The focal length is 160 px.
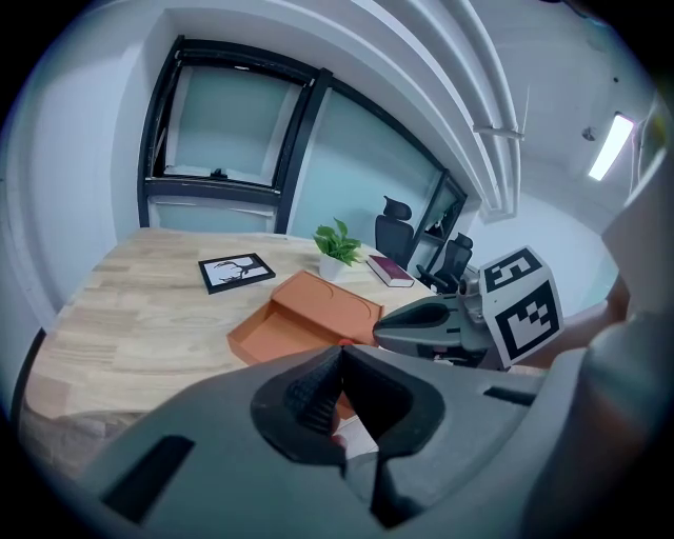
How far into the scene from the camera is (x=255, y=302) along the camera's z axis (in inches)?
14.79

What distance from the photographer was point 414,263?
7.743 feet

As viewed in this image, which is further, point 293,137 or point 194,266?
point 293,137

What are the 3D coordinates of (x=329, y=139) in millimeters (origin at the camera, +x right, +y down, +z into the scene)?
(-69, -937, 959)

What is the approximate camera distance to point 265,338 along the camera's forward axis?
297 millimetres

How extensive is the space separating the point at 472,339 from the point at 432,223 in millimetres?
2642

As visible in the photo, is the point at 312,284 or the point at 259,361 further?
the point at 312,284

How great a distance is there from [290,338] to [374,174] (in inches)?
56.33

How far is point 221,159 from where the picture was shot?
802mm

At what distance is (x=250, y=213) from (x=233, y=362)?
1.010 m

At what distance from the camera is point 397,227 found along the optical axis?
1243mm

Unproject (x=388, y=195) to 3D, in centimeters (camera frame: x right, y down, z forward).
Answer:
(48.6, -73.1, 144.7)

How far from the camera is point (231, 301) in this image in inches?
13.73

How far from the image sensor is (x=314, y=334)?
0.336 meters

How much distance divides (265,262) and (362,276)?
0.399m

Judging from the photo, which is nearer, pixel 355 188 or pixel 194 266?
pixel 194 266

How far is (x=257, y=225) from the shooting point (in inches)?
41.15
